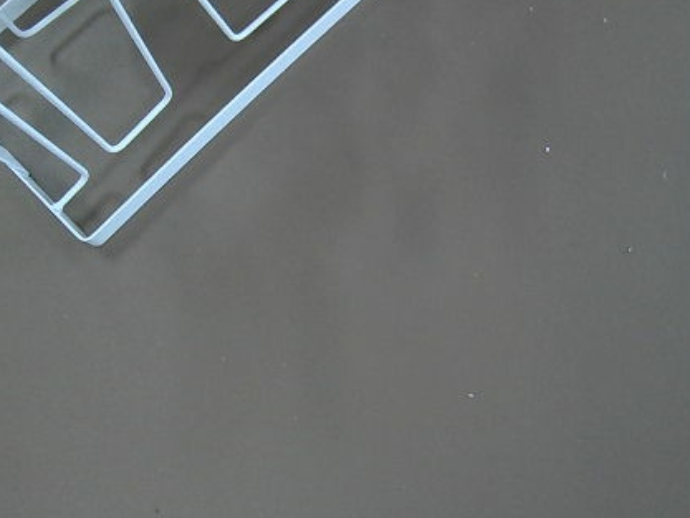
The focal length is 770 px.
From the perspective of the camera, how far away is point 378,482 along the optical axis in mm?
374

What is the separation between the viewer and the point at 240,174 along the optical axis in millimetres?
408

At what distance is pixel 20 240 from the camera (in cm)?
41.4

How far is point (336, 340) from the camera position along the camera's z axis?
388 millimetres

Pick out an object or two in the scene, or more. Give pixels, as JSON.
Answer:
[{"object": "rack", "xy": [136, 47]}]

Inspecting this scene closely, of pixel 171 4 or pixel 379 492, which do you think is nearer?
pixel 379 492

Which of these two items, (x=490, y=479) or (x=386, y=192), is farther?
(x=386, y=192)

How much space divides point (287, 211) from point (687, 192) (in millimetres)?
205

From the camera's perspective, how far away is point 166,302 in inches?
15.75

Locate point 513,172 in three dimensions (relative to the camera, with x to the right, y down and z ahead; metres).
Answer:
(0.087, -0.044, 0.393)

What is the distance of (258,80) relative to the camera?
41.4 cm

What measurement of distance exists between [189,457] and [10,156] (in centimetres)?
18.5

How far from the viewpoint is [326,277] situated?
0.39 m

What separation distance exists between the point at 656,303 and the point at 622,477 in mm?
87

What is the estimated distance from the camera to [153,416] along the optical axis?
1.282ft

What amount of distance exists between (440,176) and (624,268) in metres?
0.10

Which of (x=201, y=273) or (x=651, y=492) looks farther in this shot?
(x=201, y=273)

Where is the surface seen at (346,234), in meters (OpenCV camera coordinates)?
(0.001, -0.013, 0.396)
